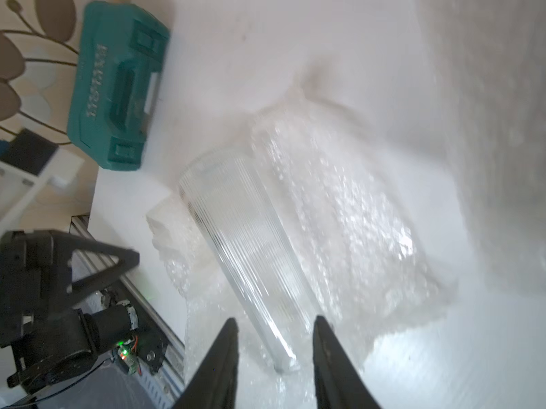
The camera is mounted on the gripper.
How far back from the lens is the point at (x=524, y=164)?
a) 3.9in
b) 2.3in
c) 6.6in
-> c
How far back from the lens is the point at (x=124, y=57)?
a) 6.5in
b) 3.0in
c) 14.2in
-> c
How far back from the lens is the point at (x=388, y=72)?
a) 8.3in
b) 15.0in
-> a
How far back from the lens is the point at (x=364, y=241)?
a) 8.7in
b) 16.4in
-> a
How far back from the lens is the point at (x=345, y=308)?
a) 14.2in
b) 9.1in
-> b
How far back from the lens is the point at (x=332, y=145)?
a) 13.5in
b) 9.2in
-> b
